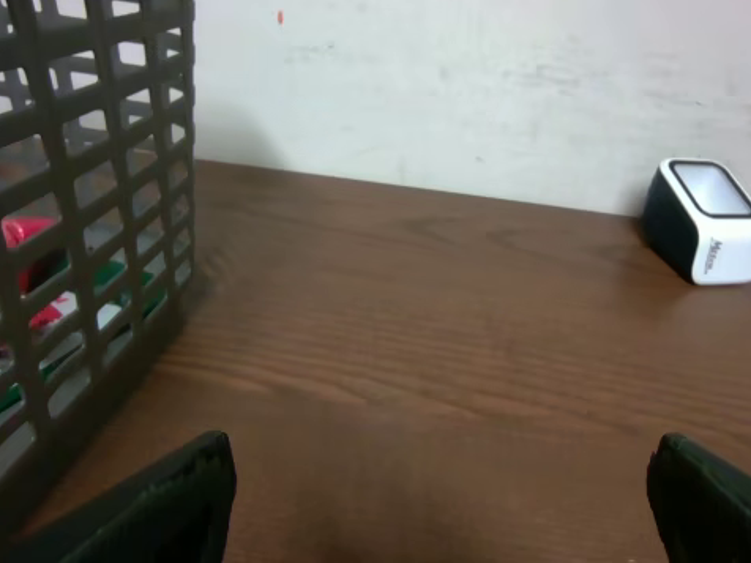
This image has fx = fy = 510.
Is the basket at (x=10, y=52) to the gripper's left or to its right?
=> Left
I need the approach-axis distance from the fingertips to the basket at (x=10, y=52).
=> 4.3 in
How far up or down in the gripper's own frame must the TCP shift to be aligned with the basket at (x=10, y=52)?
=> Up: 2.6 in
